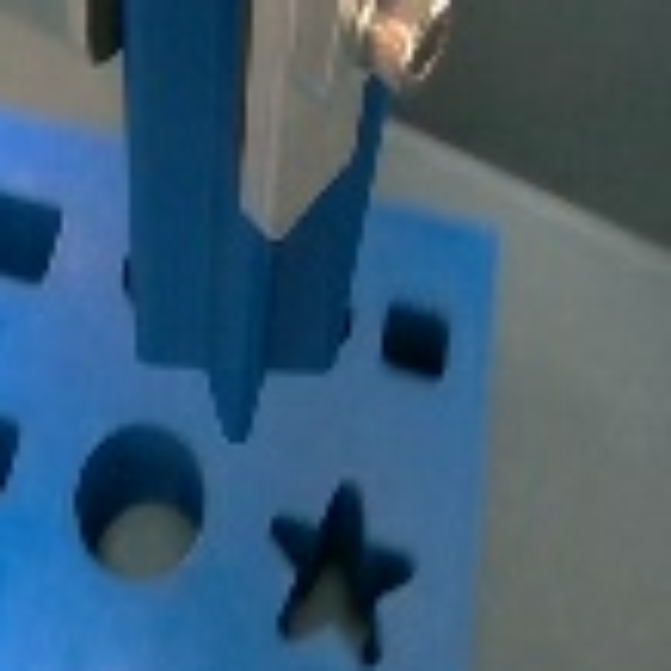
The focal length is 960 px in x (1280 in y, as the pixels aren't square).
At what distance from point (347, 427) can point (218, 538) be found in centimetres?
5.3

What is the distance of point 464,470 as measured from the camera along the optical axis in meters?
0.329

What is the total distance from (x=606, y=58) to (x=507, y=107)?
4.4 centimetres

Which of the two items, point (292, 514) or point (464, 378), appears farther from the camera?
point (464, 378)

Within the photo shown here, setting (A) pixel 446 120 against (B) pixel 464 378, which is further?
(A) pixel 446 120

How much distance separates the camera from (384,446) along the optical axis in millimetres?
330

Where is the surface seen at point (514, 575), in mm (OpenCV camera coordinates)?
(63, 65, 370)

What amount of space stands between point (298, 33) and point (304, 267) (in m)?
0.066

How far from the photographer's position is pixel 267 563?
12.13 inches

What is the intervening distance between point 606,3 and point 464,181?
8.4 centimetres

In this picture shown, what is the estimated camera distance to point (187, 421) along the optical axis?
0.325 m

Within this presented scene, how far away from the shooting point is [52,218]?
1.176 feet

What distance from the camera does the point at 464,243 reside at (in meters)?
0.366

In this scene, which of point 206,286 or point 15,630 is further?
point 15,630

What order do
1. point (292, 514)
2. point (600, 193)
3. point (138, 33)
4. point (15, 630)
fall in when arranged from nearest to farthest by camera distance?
1. point (138, 33)
2. point (15, 630)
3. point (292, 514)
4. point (600, 193)

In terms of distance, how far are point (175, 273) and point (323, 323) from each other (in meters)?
0.031

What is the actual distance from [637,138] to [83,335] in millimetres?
231

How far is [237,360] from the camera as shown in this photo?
0.599 feet

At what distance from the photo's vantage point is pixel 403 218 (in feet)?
1.207

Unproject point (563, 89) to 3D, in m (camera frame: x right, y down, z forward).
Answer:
(0.091, -0.076, 0.412)

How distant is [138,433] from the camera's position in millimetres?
326

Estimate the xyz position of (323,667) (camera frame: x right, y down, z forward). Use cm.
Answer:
(-0.5, 7.5, 29.8)

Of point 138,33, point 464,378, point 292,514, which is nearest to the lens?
point 138,33
